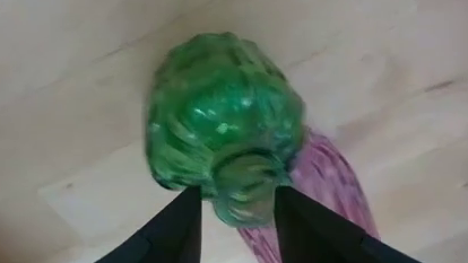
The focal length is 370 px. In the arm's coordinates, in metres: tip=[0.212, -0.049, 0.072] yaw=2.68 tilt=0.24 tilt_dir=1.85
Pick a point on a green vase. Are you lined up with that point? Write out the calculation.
Green vase: at (225, 125)
Going straight down, the gripper lands at: (226, 171)
Gap right in the image ≈ 0.002 m
Gap up in the image ≈ 0.012 m
Image right, in the arm's axes = (cos(yaw), sin(yaw)) = (cos(2.68), sin(2.68)) = (-0.895, 0.445)
Image up, in the arm's axes = (-sin(yaw), cos(yaw)) = (-0.445, -0.895)
Move = gap right · image right + gap up · image up = 0.002 · (-0.895, 0.445) + 0.012 · (-0.445, -0.895) = (-0.007, -0.010) m
Goal = tip + move = (0.212, -0.049) + (-0.007, -0.010) = (0.205, -0.059) m
Distance to move = √((-0.007)² + (-0.010)²) = 0.012 m
Lined up (within 0.02 m)? 0.012 < 0.02, so yes
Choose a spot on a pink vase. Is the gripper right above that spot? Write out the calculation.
Pink vase: at (319, 184)
Going straight down, the gripper lands at: (226, 171)
Gap right in the image ≈ 0.052 m
Gap up in the image ≈ -0.035 m
Image right, in the arm's axes = (cos(yaw), sin(yaw)) = (cos(2.68), sin(2.68)) = (-0.895, 0.445)
Image up, in the arm's axes = (-sin(yaw), cos(yaw)) = (-0.445, -0.895)
Move = gap right · image right + gap up · image up = 0.052 · (-0.895, 0.445) + (-0.035) · (-0.445, -0.895) = (-0.031, 0.054) m
Goal = tip + move = (0.212, -0.049) + (-0.031, 0.054) = (0.181, 0.005) m
Distance to move = √((-0.031)² + 0.054²) = 0.062 m
Lined up (within 0.02 m)? 0.062 ≥ 0.02, so no
